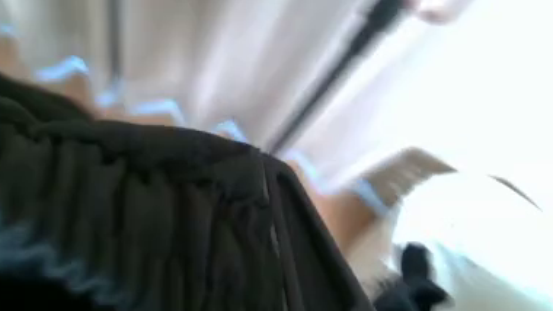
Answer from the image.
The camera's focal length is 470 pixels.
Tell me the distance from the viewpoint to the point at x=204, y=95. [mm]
approx. 1040 mm
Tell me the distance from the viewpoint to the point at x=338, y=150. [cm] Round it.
approx. 116 cm
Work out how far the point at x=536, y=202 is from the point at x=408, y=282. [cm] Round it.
approx. 38 cm
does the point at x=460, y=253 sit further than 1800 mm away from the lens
no
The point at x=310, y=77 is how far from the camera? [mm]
approx. 887 mm
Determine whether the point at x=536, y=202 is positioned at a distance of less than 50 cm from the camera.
no
